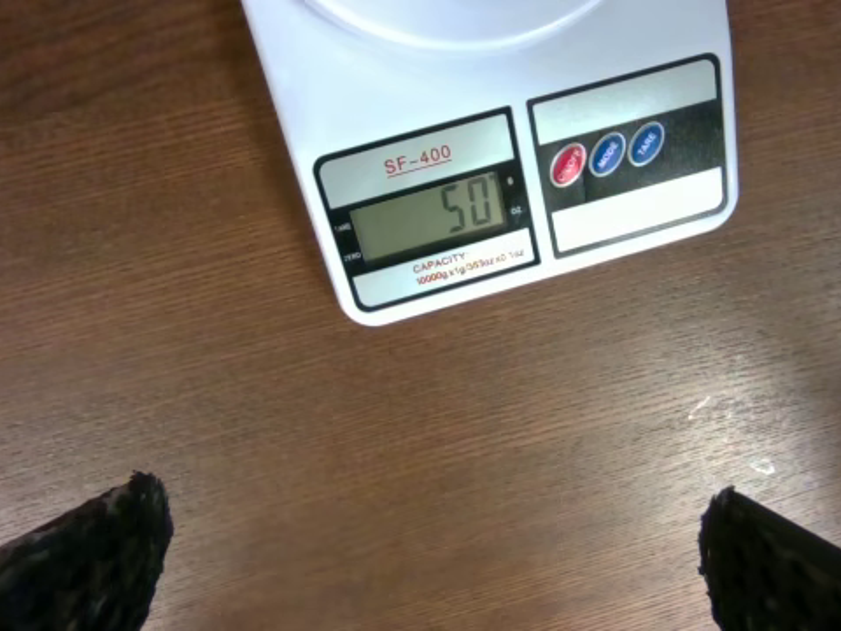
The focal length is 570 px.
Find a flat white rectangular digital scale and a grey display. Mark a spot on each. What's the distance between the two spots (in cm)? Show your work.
Flat white rectangular digital scale: pixel (409, 88), depth ≈ 18.1 cm
Grey display: pixel (431, 214), depth ≈ 19.6 cm
Offset in the image plane ≈ 3.8 cm
Depth offset = 19.6 - 18.1 = 1.5 cm
Total distance = √(offset in the image plane² + depth offset²) = √(3.8² + 1.5²) = 4.1 cm
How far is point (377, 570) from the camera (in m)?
0.24
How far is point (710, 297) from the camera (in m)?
0.23
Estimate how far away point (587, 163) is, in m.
0.20
